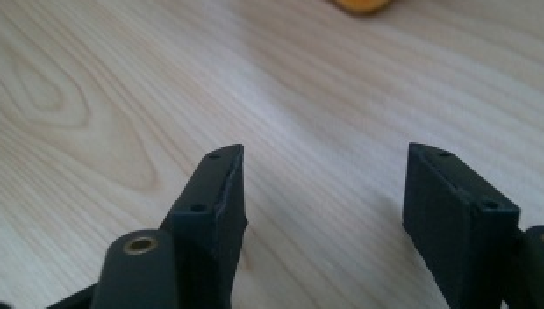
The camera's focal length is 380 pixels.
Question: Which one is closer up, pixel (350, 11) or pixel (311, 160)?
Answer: pixel (311, 160)

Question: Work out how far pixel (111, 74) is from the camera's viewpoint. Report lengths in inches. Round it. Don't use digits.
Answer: six inches

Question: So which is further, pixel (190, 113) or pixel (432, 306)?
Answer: pixel (190, 113)

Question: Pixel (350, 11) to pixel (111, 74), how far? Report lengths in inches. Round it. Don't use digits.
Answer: four inches

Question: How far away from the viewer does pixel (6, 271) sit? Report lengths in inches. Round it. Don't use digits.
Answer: five inches

